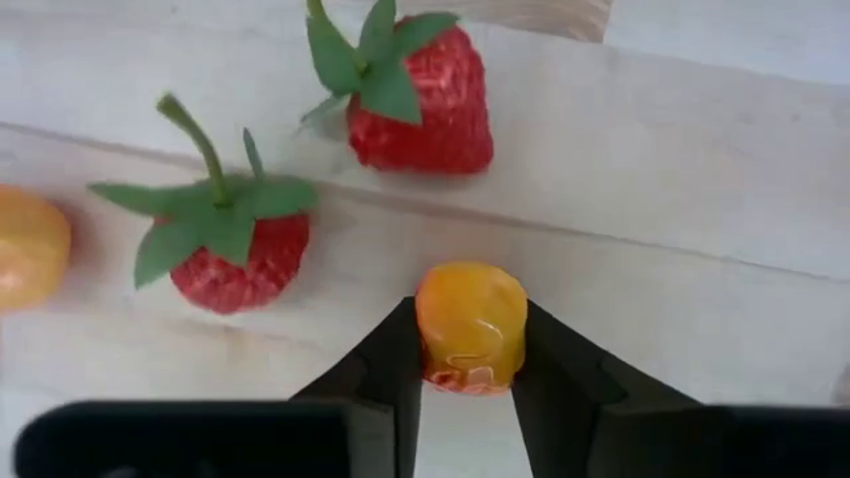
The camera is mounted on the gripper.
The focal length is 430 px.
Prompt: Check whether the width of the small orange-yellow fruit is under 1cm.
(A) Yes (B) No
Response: B

